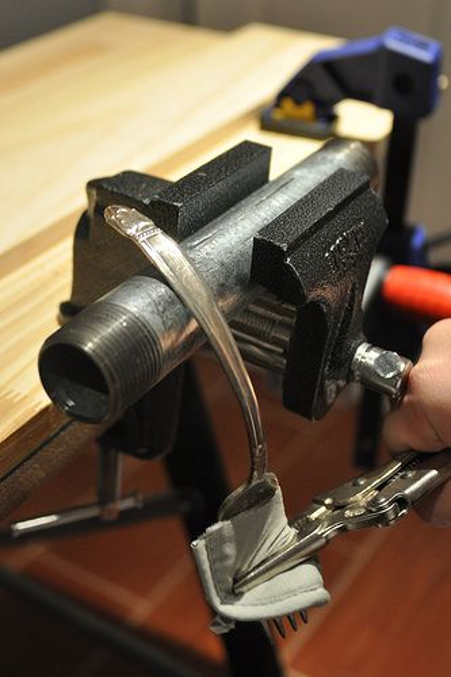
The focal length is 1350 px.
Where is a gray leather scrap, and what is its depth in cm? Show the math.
Position in the image: (245, 555)
Edge pixels: (211, 526), (298, 609)
Span in pixels = √((298 − 211)² + (609 − 526)²) = 120 px
Physical span ≈ 4.3 cm
Depth = focal length × physical span / span in pixels = 1350 × 4.3 / 120 = 48.4 cm
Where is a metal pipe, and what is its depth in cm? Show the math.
Position in the image: (159, 316)
Edge pixels: (56, 402), (356, 142)
Span in pixels = √((356 − 56)² + (402 − 142)²) = 397 px
Physical span ≈ 13.7 cm
Depth = focal length × physical span / span in pixels = 1350 × 13.7 / 397 = 46.6 cm
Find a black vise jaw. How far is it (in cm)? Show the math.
Position in the image: (321, 283)
Edge pixels: (308, 416), (337, 169)
Span in pixels = √((337 − 308)² + (416 − 169)²) = 249 px
Physical span ≈ 9.3 cm
Depth = focal length × physical span / span in pixels = 1350 × 9.3 / 249 = 50.4 cm
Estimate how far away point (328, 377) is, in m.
0.521
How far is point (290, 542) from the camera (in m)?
0.492
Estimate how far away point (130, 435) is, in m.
0.605
